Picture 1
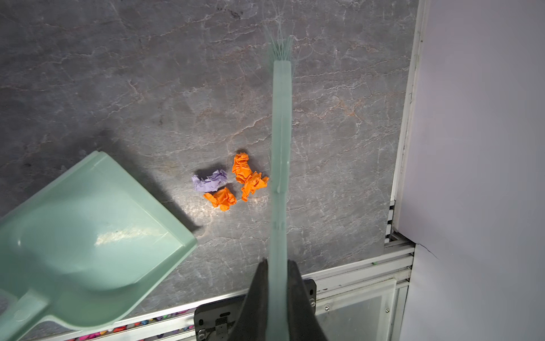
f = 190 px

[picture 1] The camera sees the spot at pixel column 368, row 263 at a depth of thirty-six centimetres.
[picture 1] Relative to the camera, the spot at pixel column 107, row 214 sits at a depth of twenty-one centimetres.
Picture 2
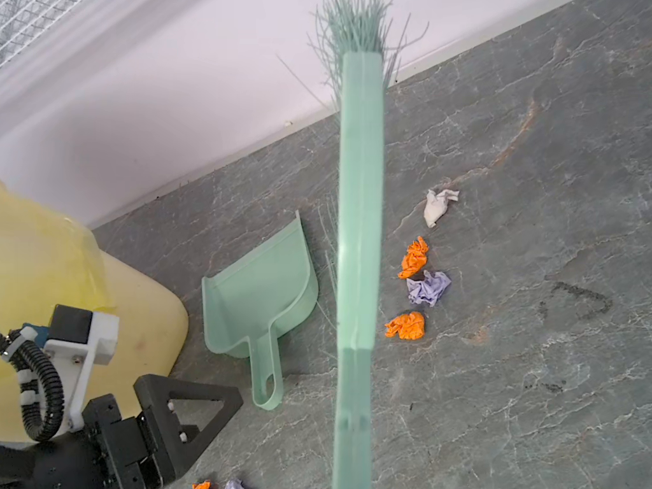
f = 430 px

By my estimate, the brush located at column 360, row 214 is ten centimetres from the camera.
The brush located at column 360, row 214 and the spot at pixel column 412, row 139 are thirty-nine centimetres apart.
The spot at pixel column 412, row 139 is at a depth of forty-seven centimetres.
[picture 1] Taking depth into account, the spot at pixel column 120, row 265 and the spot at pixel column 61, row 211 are eight centimetres apart.
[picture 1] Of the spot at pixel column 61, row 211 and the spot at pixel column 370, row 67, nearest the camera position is the spot at pixel column 61, row 211.
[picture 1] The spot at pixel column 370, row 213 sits thirty-four centimetres from the camera.
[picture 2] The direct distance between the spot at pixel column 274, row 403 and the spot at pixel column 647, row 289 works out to thirty centimetres.
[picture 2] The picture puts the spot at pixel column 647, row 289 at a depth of twenty-nine centimetres.
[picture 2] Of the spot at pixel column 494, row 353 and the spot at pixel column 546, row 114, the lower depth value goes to the spot at pixel column 494, row 353.
